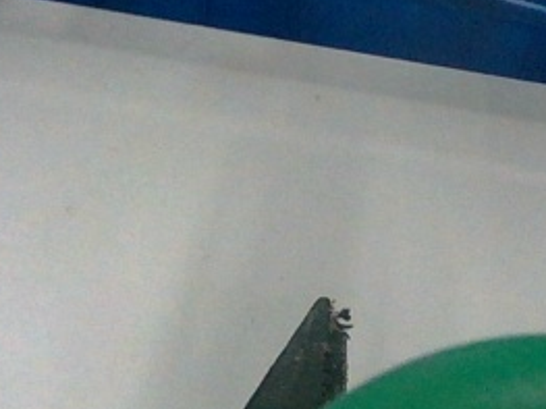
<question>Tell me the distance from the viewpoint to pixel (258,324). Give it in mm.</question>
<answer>331 mm.</answer>
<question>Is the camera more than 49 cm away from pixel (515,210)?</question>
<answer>No.</answer>
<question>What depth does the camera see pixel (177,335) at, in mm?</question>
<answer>327 mm.</answer>
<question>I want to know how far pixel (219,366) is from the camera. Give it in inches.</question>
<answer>12.5 in.</answer>
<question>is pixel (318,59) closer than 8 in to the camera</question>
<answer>No.</answer>
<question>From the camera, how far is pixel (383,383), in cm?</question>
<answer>7.5 cm.</answer>
